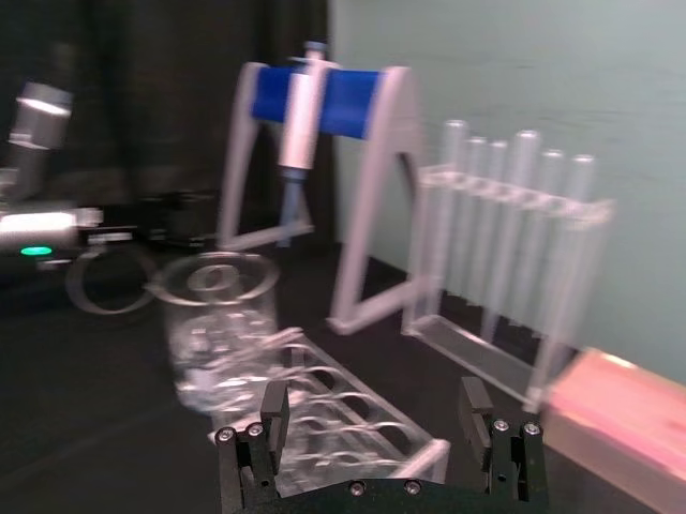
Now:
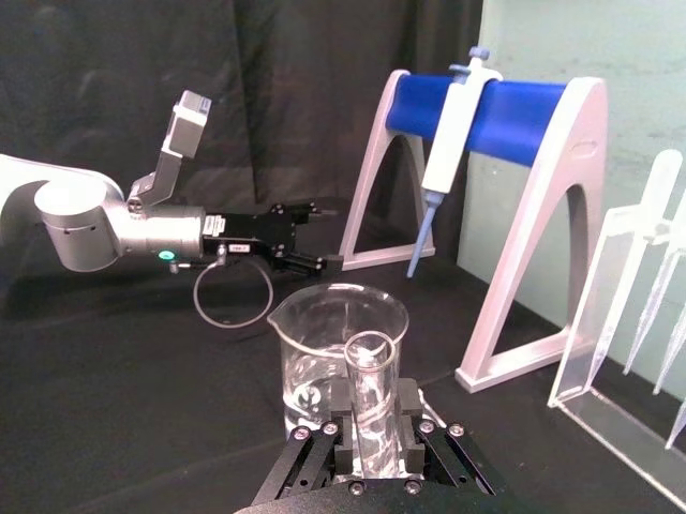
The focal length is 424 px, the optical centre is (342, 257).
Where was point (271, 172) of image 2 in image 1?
[146, 171]
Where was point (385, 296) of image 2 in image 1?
[256, 256]
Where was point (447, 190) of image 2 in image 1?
[304, 166]
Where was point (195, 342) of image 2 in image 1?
[80, 334]
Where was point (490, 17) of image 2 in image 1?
[339, 15]
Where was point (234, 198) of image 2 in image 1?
[108, 196]
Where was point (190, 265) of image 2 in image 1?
[68, 260]
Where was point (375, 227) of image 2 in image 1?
[256, 213]
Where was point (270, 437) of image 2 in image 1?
[167, 399]
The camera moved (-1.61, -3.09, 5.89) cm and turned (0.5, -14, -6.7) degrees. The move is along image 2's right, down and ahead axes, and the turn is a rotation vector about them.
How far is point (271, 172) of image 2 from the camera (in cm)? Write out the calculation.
Match in image 1: (146, 171)
Lens distortion: small
Corrected for the turn = (146, 171) rotated by (-0.5, 14, 6.7) degrees = (271, 166)
Disparity in y = 166 - 172 = -6 px, too small to triangulate
Estimated depth ≈ 89.9 cm
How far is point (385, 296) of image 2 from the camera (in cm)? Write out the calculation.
Match in image 1: (256, 256)
Lens distortion: small
Corrected for the turn = (256, 256) rotated by (-0.5, 14, 6.7) degrees = (361, 256)
Disparity in y = 256 - 296 = -40 px
Pixels from centre = 256 - 257 = -1 px
Depth = (focal length * move down - pixels from centre * move ahead) / disparity = (424 * (-3.09) - (-1) * 5.89) / (-40) = (-1310.16 - (-5.89)) / (-40) = -1304.27 / (-40) = 32.6 cm
